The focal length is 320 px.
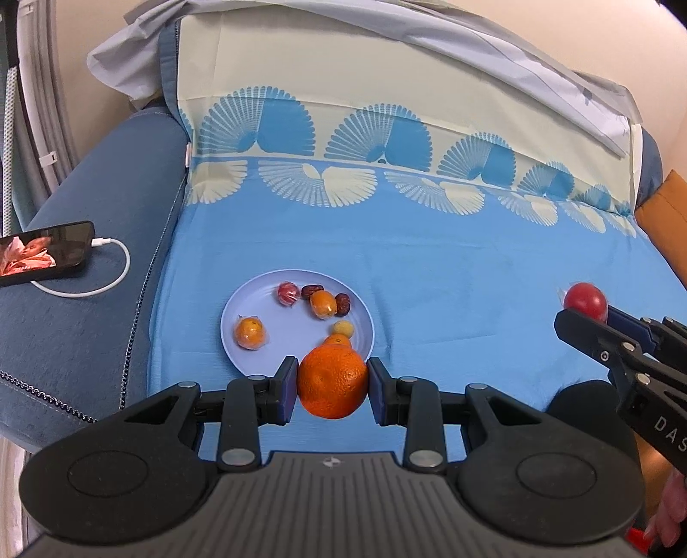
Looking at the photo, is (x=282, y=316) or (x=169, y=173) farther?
(x=169, y=173)

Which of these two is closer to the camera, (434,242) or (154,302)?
(154,302)

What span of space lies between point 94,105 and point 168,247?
682 millimetres

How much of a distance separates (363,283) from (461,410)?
0.427 m

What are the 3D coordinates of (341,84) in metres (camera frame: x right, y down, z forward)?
(0.015, -0.454, 0.616)

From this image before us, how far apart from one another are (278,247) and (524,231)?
23.94 inches

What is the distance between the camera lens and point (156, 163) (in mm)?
473

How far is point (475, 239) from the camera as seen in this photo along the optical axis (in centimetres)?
64.5

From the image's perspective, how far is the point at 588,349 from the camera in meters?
0.128

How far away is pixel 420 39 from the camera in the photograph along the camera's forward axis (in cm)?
55.4

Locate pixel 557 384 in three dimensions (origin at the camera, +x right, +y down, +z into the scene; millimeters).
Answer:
(366, 163, 412)

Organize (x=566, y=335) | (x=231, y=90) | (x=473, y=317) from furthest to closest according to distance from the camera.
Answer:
(x=231, y=90), (x=473, y=317), (x=566, y=335)

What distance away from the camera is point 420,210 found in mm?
683

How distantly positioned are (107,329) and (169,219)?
0.290m

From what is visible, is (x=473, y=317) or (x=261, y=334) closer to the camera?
(x=261, y=334)

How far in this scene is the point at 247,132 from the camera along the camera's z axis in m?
0.635

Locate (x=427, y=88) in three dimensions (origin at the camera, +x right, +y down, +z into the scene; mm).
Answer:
(226, -482, 647)

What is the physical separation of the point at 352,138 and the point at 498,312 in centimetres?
50.4

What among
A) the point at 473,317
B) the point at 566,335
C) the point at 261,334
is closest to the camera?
the point at 566,335

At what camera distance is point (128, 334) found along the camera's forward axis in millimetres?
323

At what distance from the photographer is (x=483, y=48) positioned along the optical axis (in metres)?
0.572

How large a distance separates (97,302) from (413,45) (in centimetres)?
78.3

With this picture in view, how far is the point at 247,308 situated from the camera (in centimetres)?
43.5
